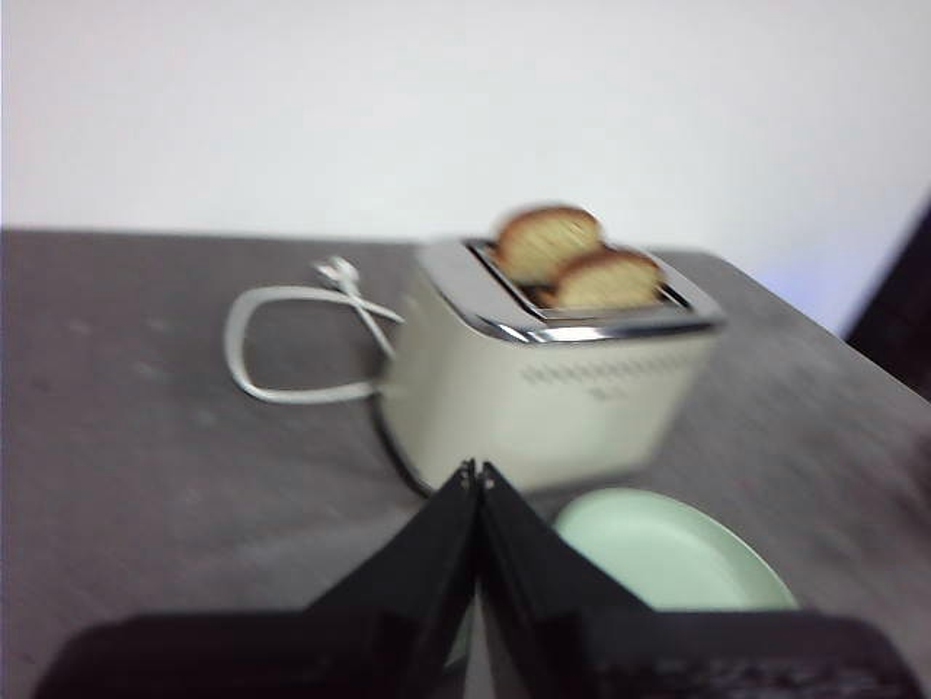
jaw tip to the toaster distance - 349 millimeters
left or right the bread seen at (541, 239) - Right
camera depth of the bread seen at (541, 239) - 520 millimeters
